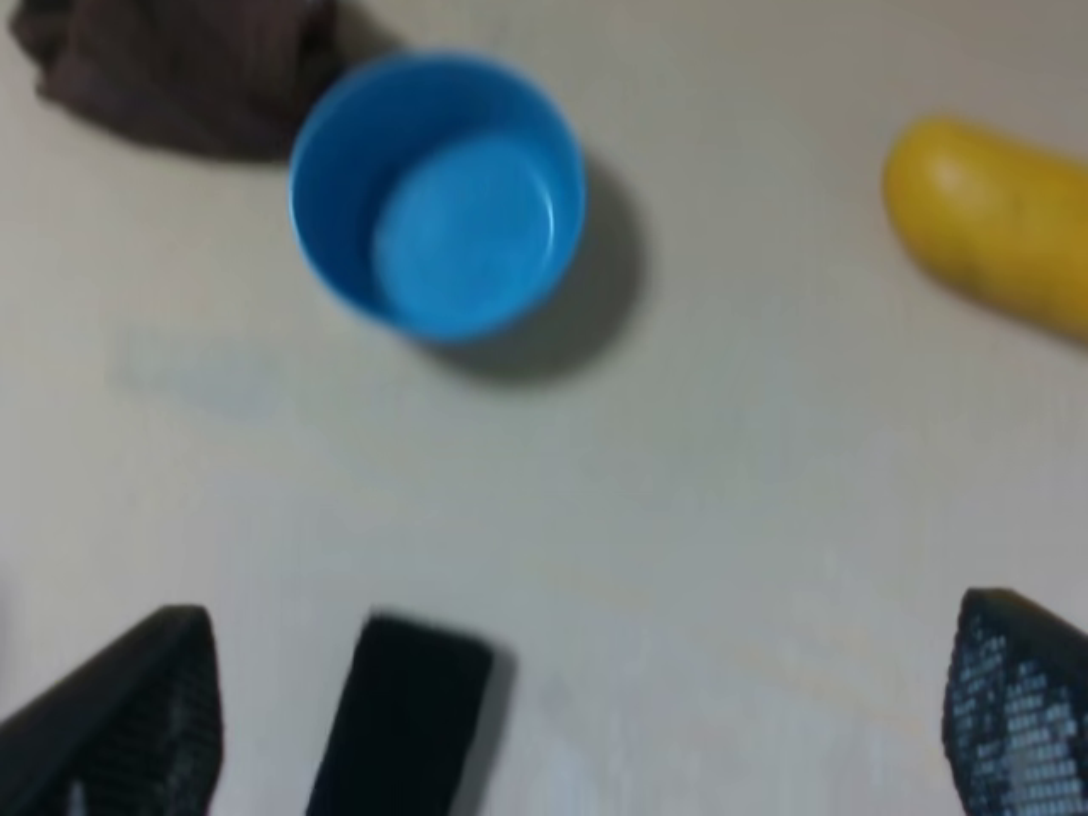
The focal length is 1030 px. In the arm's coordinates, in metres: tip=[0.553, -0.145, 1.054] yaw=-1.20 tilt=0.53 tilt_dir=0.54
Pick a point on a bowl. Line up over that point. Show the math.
Bowl: pixel (439, 192)
Spot straight below the gripper: (599, 579)
Gap right in the picture ≈ -0.067 m
Gap up in the picture ≈ 0.164 m
Picture right, in the arm's axes = (cos(yaw), sin(yaw)) = (cos(-1.20), sin(-1.20)) = (0.362, -0.932)
Picture up, in the arm's axes = (-sin(yaw), cos(yaw)) = (0.932, 0.362)
Move = gap right × picture right + gap up × picture up = -0.067 × (0.362, -0.932) + 0.164 × (0.932, 0.362) = (0.129, 0.122) m
New position = tip + move = (0.553, -0.145) + (0.129, 0.122) = (0.682, -0.023) m
Distance to move = √(0.129² + 0.122²) = 0.178 m
Lined up before moving (within 0.02 m)? 0.178 ≥ 0.02, so no
